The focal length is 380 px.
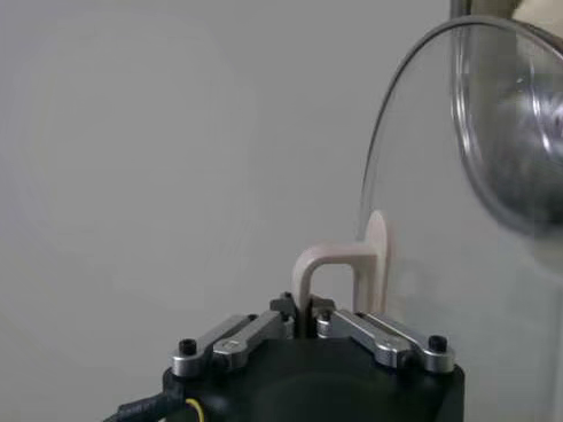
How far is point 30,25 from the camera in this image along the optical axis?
1.863 ft

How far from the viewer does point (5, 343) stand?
0.69m

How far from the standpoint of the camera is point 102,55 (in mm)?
566

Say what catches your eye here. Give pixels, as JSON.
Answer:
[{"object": "curved glass", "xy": [508, 149]}]

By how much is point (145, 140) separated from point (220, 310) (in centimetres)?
30.0

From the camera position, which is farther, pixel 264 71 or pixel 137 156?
pixel 137 156

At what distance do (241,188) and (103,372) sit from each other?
1.413ft

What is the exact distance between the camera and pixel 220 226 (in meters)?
0.60

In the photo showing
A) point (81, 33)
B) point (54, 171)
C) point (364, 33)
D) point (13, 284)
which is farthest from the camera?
point (13, 284)

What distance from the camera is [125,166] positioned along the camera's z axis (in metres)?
0.60

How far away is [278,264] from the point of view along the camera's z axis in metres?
0.60

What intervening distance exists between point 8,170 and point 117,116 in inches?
8.49

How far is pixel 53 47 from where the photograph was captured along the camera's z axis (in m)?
0.57

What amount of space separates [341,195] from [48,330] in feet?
1.89

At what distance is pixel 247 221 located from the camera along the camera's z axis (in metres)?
0.59

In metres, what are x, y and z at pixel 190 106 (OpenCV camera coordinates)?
(-0.136, -0.157, 0.567)

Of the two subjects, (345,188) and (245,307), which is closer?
(345,188)

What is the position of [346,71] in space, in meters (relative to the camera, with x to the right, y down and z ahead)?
(0.091, -0.195, 0.528)
